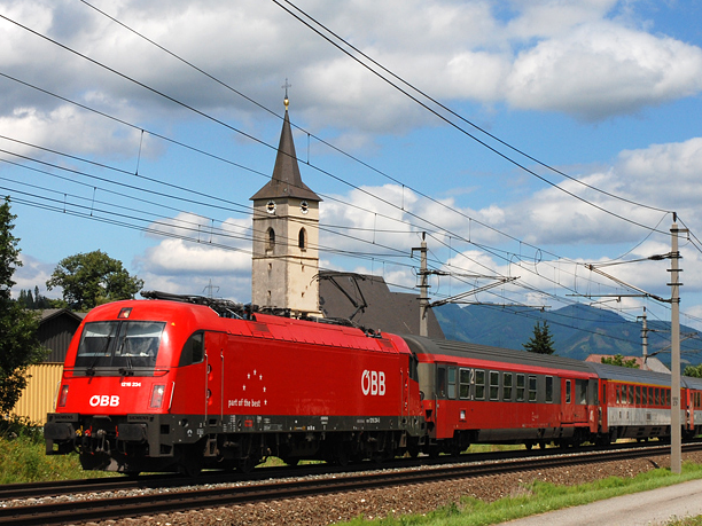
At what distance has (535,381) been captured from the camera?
126 feet

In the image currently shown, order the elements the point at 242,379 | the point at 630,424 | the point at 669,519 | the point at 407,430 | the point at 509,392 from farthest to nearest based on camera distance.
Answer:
1. the point at 630,424
2. the point at 509,392
3. the point at 407,430
4. the point at 242,379
5. the point at 669,519

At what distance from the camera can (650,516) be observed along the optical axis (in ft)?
64.7

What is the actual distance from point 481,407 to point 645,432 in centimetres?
1824

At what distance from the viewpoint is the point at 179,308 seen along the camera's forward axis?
72.0 ft

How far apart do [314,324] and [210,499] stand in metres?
9.38

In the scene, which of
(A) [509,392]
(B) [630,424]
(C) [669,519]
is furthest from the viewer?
(B) [630,424]

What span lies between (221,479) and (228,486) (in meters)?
1.90

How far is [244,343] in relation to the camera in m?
23.5

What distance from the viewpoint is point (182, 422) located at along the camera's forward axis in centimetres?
2118

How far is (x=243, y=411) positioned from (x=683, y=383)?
3597 cm

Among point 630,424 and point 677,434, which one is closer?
point 677,434

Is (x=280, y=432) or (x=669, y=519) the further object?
(x=280, y=432)

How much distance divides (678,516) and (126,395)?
1156 cm

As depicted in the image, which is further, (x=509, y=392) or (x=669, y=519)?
(x=509, y=392)

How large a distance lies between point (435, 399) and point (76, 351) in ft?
43.6

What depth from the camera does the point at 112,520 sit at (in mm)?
15220

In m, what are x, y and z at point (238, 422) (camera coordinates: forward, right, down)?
(23.02, -2.56, 3.64)

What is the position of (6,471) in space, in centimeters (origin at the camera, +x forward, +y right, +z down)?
(2513, -839, 510)

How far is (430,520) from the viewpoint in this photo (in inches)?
768

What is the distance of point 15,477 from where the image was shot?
25.3 m

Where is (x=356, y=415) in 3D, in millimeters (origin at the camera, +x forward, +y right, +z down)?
(27955, 164, 4280)

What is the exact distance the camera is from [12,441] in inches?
1114
